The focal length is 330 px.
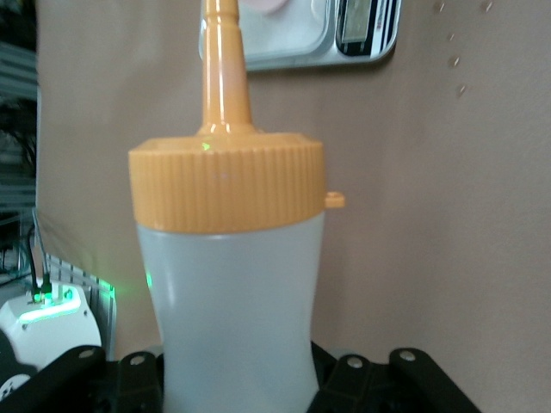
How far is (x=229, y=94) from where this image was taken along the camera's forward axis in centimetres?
8.4

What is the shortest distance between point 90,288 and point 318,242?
565 mm

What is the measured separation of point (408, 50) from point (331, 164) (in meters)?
0.116

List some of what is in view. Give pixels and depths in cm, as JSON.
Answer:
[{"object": "scale", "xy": [362, 35], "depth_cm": 27.6}, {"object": "sauce", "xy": [228, 283], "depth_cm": 7.5}]

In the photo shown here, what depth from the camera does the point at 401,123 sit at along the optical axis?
11.14 inches

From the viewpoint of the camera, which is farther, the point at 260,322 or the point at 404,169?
the point at 404,169

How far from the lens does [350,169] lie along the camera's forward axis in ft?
1.010

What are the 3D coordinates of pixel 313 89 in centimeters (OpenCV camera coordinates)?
(3.5, -11.6, 32.4)

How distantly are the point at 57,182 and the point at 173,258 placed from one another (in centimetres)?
63.7

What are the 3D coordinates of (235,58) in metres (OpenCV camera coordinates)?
(-0.011, -0.038, 0.086)

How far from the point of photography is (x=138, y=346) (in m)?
0.486

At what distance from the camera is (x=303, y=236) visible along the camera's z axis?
8.0cm

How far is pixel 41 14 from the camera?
58.9cm

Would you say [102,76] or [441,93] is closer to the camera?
[441,93]

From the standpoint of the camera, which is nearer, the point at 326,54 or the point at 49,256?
the point at 326,54

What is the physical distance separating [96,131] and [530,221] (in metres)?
0.559

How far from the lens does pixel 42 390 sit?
9.6 centimetres

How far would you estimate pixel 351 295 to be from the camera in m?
0.312
